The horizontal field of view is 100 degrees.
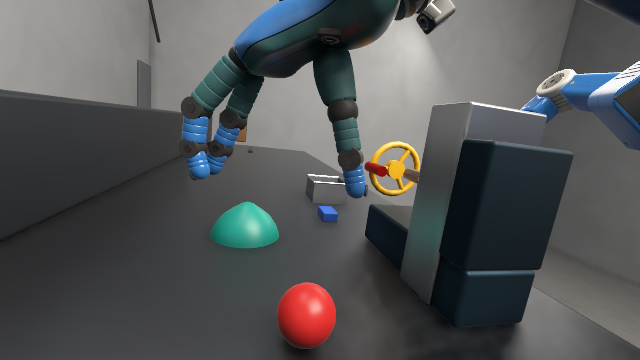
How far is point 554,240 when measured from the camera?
3185mm

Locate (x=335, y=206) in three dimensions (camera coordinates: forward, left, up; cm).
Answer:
(74.1, -4.2, -7.2)

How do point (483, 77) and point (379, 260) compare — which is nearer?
point (379, 260)

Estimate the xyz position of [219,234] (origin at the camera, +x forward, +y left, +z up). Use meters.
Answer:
(0.443, 0.164, -0.089)

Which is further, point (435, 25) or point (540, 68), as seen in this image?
point (540, 68)

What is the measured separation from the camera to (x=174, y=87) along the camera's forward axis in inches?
93.73

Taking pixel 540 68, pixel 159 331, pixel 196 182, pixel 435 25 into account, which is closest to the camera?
pixel 435 25

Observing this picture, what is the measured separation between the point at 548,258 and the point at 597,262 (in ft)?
1.359

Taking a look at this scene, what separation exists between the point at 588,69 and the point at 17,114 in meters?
4.404

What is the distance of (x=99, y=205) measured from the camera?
53.6 centimetres

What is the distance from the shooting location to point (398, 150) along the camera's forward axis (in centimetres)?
301.4

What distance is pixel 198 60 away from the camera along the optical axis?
238.1 cm

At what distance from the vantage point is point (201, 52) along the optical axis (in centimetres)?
237.4

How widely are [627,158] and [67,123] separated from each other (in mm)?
4028

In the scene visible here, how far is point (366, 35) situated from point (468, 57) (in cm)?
347.6

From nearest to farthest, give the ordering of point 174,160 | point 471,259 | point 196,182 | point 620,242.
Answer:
point 471,259 → point 196,182 → point 174,160 → point 620,242

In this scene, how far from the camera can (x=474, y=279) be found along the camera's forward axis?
293 millimetres

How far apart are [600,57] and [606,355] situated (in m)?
4.013

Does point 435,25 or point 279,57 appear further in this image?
point 435,25

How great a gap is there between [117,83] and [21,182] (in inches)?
71.54

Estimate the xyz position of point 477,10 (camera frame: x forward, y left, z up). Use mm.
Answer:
(2893, -1677, 1805)

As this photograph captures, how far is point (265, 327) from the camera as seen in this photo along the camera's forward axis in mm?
271

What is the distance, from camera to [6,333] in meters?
0.228
